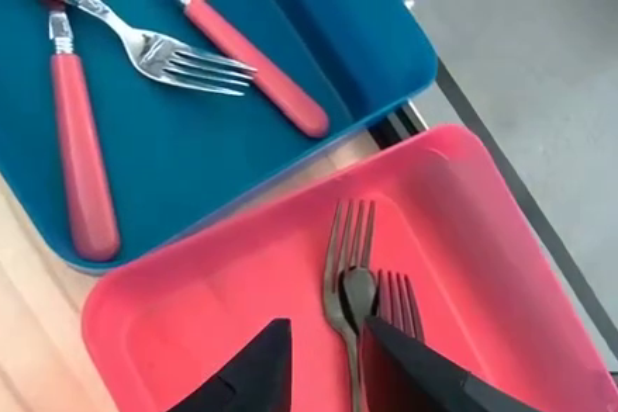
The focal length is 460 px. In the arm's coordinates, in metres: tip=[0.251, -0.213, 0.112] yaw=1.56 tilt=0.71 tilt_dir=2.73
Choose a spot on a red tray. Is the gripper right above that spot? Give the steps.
Red tray: at (193, 324)
Where the gripper would land: (231, 361)
Offset right in the picture: about -0.018 m
Offset up in the picture: about 0.017 m
Picture right, in the arm's axes = (cos(yaw), sin(yaw)) = (cos(1.56), sin(1.56)) = (0.011, 1.000)
Picture up, in the arm's axes = (-sin(yaw), cos(yaw)) = (-1.000, 0.011)
Move = offset right * picture right + offset up * picture up = -0.018 * (0.011, 1.000) + 0.017 * (-1.000, 0.011) = (-0.017, -0.018) m
New position = tip + move = (0.251, -0.213) + (-0.017, -0.018) = (0.234, -0.231) m
Length of the move = sqrt((-0.017)^2 + (-0.018)^2) = 0.025 m
Lined up (within 0.02 m)? 0.025 >= 0.02, so no
